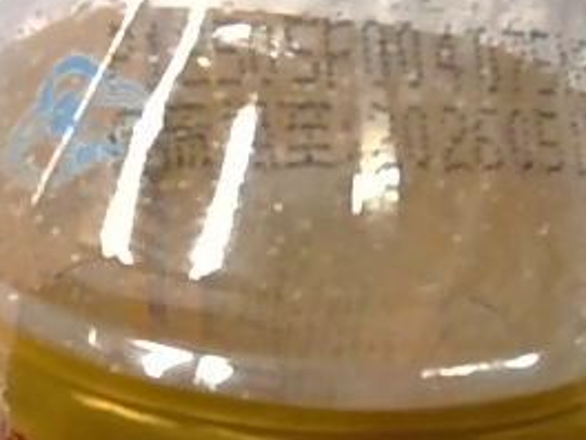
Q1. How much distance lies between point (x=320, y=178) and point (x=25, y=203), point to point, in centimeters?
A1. roughly 2.3 cm

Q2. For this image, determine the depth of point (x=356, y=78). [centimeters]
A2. 7.2 cm from the camera.

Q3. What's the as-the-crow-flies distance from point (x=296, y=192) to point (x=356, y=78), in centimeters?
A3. It comes to 1.1 cm.

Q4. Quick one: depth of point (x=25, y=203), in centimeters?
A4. Maybe 7.0 cm.

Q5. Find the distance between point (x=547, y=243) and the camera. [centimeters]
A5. Its depth is about 6.8 cm.

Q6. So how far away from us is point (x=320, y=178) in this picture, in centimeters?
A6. Looks like 6.8 cm.

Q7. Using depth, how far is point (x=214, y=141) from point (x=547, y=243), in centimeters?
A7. I get 2.7 cm.

